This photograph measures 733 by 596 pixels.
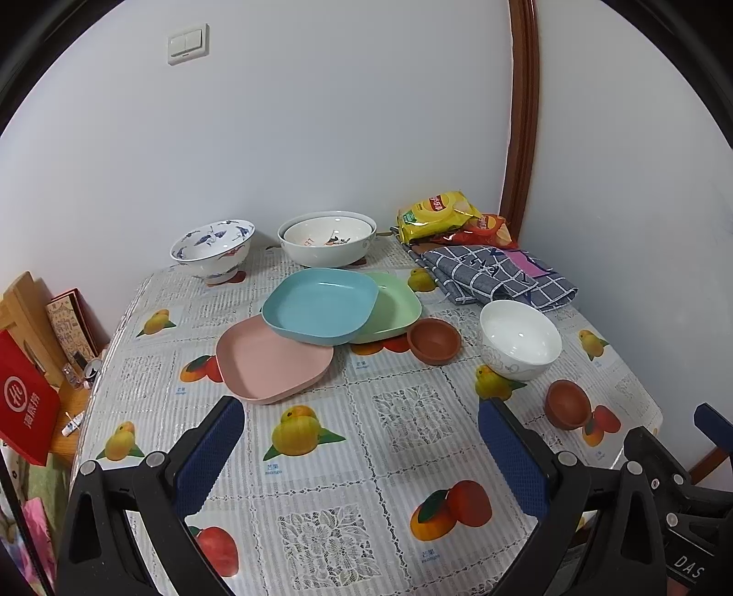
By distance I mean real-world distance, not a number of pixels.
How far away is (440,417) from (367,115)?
59.5cm

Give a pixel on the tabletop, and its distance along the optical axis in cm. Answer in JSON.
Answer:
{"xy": [403, 463], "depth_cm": 25.5}

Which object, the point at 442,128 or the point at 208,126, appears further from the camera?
the point at 442,128

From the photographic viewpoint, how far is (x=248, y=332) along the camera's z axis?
0.374 meters

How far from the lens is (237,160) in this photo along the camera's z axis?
0.487 meters

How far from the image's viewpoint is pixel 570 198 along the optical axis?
19.86 inches

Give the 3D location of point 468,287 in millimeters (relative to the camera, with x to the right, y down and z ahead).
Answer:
(166, -50, 418)

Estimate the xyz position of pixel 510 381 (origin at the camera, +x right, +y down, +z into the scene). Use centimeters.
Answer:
(19.7, 8.2, 33.1)

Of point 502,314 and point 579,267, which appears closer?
point 502,314

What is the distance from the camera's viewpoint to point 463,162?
61.5 cm

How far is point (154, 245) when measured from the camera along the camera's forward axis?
1.727ft

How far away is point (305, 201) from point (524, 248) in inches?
24.46

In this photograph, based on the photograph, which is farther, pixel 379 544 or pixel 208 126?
pixel 208 126

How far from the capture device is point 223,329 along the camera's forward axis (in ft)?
1.306

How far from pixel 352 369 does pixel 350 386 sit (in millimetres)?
26

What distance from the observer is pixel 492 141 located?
1.930 feet

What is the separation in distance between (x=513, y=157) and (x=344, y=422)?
773 millimetres

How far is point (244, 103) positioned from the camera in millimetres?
414
